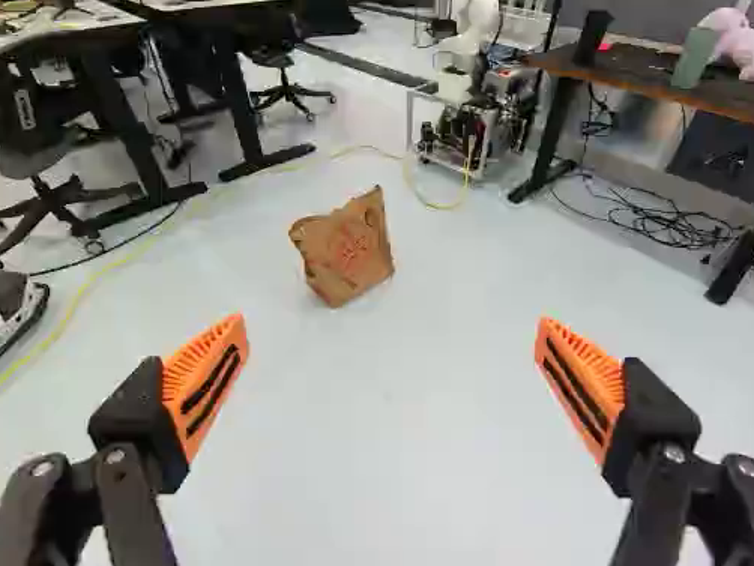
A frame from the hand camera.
Measured from the camera, the pink plush toy @ (745, 44) is 1.20 m away.
Measured across, the crumpled brown paper bag @ (347, 252) comes to 0.33 m.
Measured from the camera, the crumpled brown paper bag @ (347, 252) is 1.26 m away.
